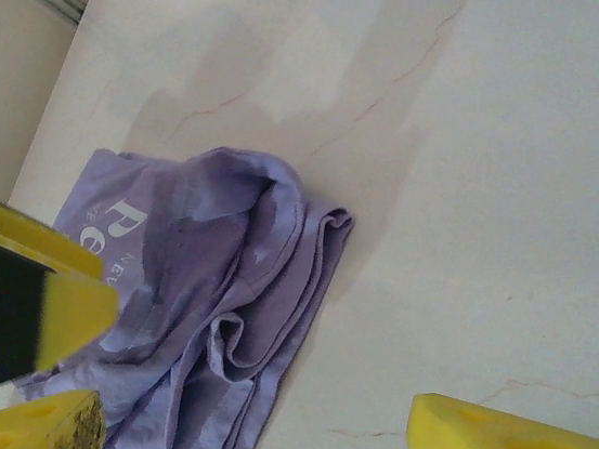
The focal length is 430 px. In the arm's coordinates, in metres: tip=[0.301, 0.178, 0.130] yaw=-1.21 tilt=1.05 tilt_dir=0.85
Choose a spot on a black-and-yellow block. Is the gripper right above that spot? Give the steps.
Black-and-yellow block: at (3, 303)
Where the gripper would land: (432, 427)
Error right in the image: about -0.080 m
Error up in the image: about 0.034 m
Image right, in the arm's axes = (cos(yaw), sin(yaw)) = (cos(-1.21), sin(-1.21)) = (0.353, -0.936)
Image up, in the arm's axes = (-sin(yaw), cos(yaw)) = (0.936, 0.353)
Move = error right * image right + error up * image up = -0.080 * (0.353, -0.936) + 0.034 * (0.936, 0.353) = (0.004, 0.087) m
Goal = tip + move = (0.301, 0.178) + (0.004, 0.087) = (0.305, 0.265) m
Length of the move = sqrt(0.004^2 + 0.087^2) = 0.087 m
Lined up (within 0.02 m)? 0.087 >= 0.02, so no
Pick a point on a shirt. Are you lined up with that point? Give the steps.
Shirt: at (220, 314)
Where the gripper would land: (432, 427)
Error right in the image: about -0.096 m
Error up in the image: about 0.058 m
Image right, in the arm's axes = (cos(yaw), sin(yaw)) = (cos(-1.21), sin(-1.21)) = (0.353, -0.936)
Image up, in the arm's axes = (-sin(yaw), cos(yaw)) = (0.936, 0.353)
Move = error right * image right + error up * image up = -0.096 * (0.353, -0.936) + 0.058 * (0.936, 0.353) = (0.020, 0.110) m
Goal = tip + move = (0.301, 0.178) + (0.020, 0.110) = (0.321, 0.288) m
Length of the move = sqrt(0.020^2 + 0.110^2) = 0.112 m
Lined up (within 0.02 m)? 0.112 >= 0.02, so no
